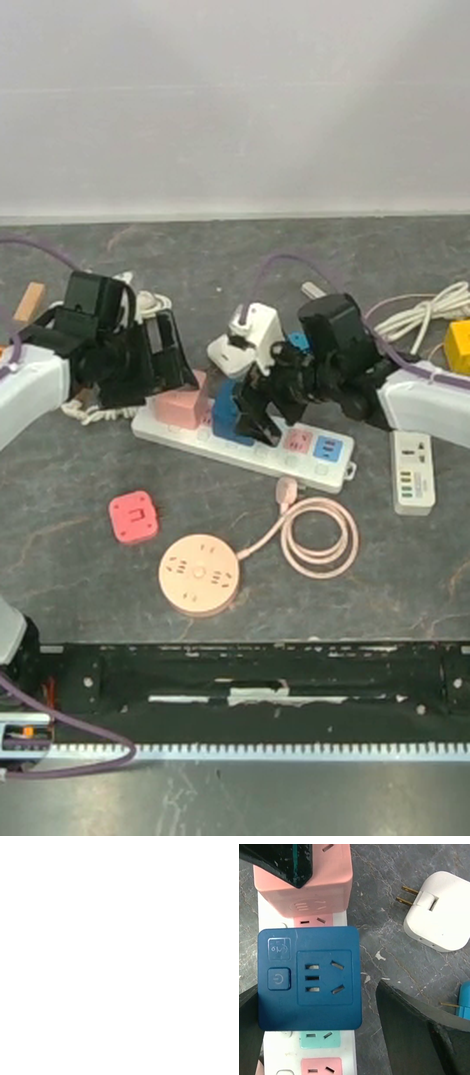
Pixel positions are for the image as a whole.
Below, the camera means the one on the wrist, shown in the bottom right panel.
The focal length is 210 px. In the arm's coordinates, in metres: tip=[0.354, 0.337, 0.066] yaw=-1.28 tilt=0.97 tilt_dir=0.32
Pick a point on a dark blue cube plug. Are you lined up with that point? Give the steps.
Dark blue cube plug: at (309, 976)
Spot straight below the gripper: (323, 983)
Gap right in the image: about -0.006 m
Gap up in the image: about 0.005 m
Image right, in the arm's axes = (cos(yaw), sin(yaw)) = (cos(-1.28), sin(-1.28)) = (0.287, -0.958)
Image up, in the arm's axes = (-sin(yaw), cos(yaw)) = (0.958, 0.287)
Move = gap right * image right + gap up * image up = -0.006 * (0.287, -0.958) + 0.005 * (0.958, 0.287) = (0.003, 0.007) m
New position = tip + move = (0.354, 0.337) + (0.003, 0.007) = (0.357, 0.344) m
Length of the move = sqrt(0.003^2 + 0.007^2) = 0.008 m
Lined up (within 0.02 m)? 0.008 < 0.02, so yes
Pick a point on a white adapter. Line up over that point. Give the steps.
White adapter: at (444, 911)
Spot straight below the gripper: (323, 983)
Gap right in the image: about 0.108 m
Gap up in the image: about 0.063 m
Image right, in the arm's axes = (cos(yaw), sin(yaw)) = (cos(-1.28), sin(-1.28)) = (0.287, -0.958)
Image up, in the arm's axes = (-sin(yaw), cos(yaw)) = (0.958, 0.287)
Move = gap right * image right + gap up * image up = 0.108 * (0.287, -0.958) + 0.063 * (0.958, 0.287) = (0.091, -0.085) m
New position = tip + move = (0.354, 0.337) + (0.091, -0.085) = (0.445, 0.252) m
Length of the move = sqrt(0.091^2 + (-0.085)^2) = 0.125 m
Already lined up (within 0.02 m)? 0.125 >= 0.02, so no
